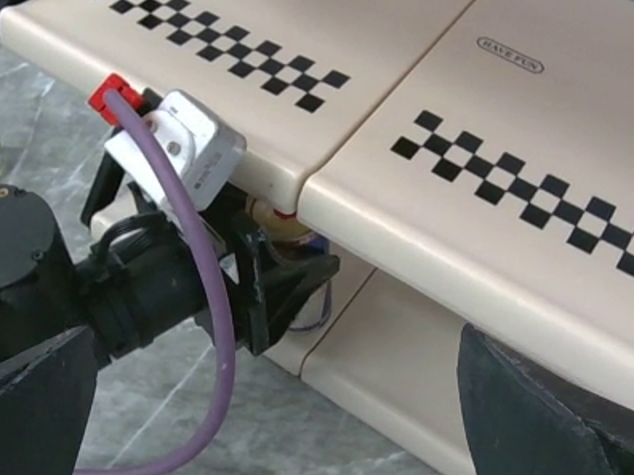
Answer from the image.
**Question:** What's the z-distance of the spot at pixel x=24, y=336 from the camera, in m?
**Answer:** approximately 0.267m

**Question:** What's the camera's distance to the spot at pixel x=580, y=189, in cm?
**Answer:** approximately 32.0cm

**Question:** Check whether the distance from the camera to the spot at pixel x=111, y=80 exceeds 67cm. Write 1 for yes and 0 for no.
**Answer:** 0

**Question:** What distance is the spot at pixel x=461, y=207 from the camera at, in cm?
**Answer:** approximately 31.0cm

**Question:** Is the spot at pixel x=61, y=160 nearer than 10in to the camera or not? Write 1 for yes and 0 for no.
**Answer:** 0

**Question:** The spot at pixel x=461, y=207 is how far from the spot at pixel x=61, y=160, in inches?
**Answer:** approximately 17.9in

